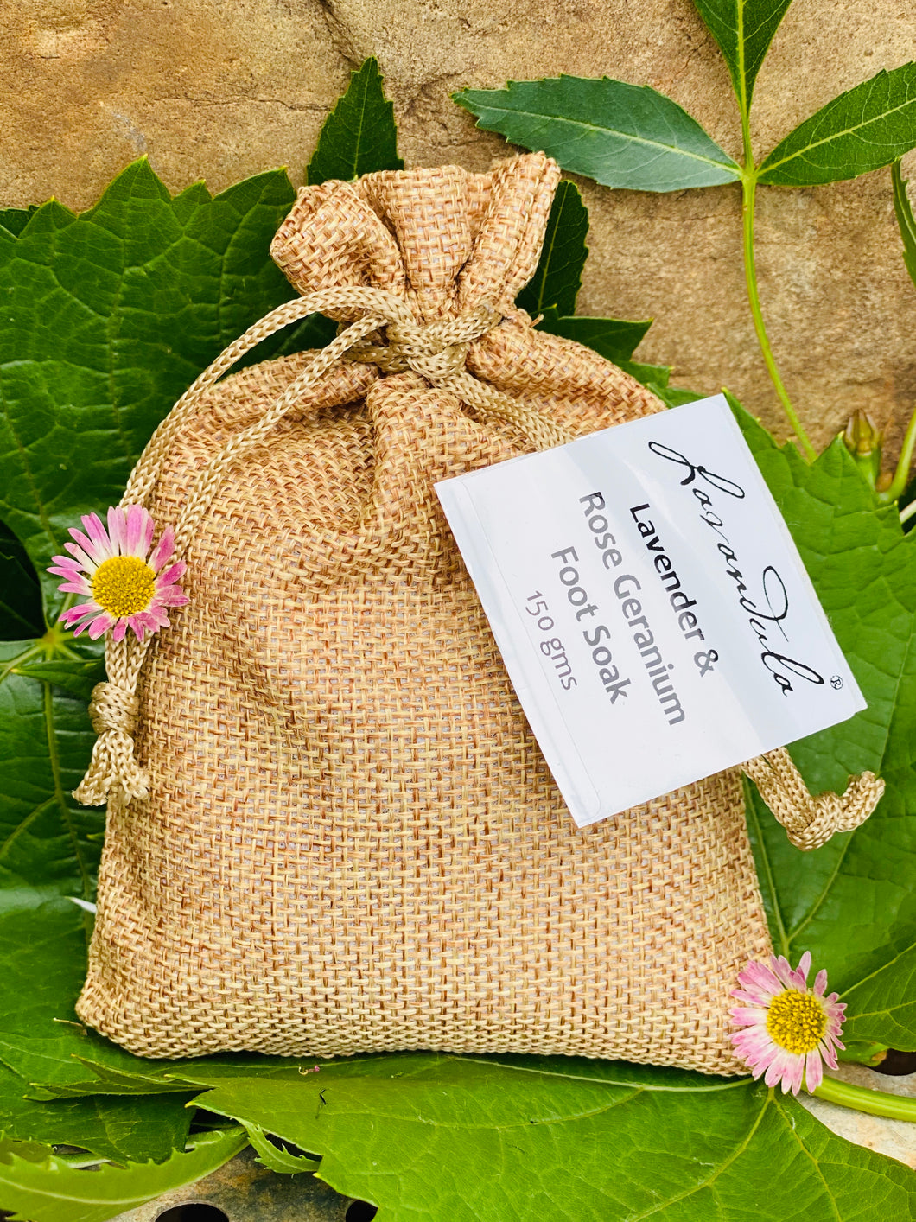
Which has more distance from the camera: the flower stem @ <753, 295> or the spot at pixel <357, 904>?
flower stem @ <753, 295>
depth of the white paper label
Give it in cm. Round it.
20
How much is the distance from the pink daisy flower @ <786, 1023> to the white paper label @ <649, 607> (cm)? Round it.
7
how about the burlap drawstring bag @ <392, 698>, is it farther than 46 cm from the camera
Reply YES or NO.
NO
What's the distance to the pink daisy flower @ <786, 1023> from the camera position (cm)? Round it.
21
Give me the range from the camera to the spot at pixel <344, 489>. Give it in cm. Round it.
20
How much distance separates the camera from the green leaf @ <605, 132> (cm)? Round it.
22
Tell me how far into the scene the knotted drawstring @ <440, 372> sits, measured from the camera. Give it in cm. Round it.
20
